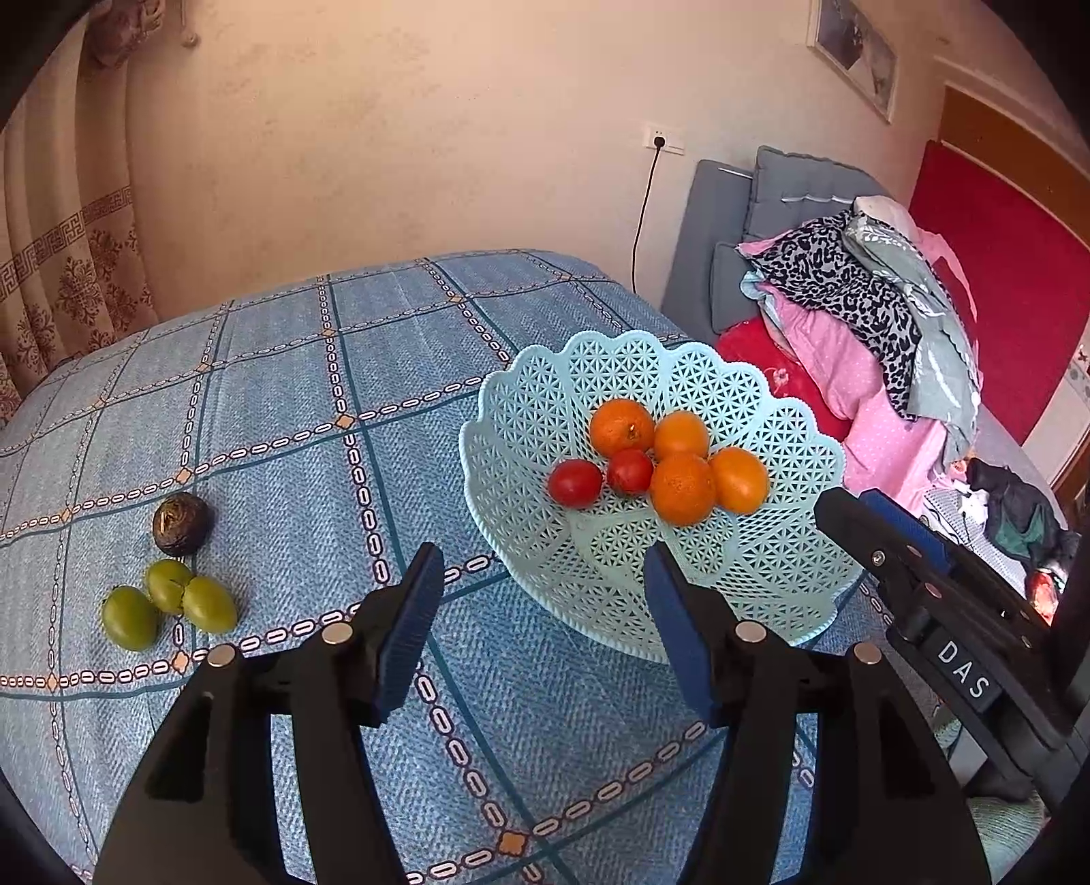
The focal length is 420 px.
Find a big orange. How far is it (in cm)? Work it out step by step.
Location: (682, 483)
Edge pixels: (675, 455), (689, 525)
Span in pixels = sqrt((689 - 675)**2 + (525 - 455)**2) = 71 px
Physical span ~ 3.7 cm
Distance from the camera = focal length * physical span / span in pixels = 420 * 3.7 / 71 = 21.9 cm
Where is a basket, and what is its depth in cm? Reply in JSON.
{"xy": [781, 576], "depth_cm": 18.5}
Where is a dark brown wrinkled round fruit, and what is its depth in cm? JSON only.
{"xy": [183, 517], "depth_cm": 16.7}
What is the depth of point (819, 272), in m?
1.08
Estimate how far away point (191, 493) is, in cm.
19.8
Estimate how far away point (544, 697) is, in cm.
16.1
